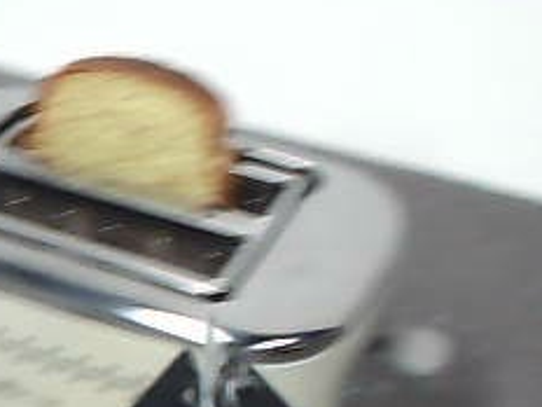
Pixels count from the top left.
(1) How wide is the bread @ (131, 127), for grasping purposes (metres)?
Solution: 0.06 metres
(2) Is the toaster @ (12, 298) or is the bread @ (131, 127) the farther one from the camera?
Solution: The bread
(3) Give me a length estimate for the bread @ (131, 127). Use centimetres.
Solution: 10 centimetres
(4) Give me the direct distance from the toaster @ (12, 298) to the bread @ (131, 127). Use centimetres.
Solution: 11 centimetres
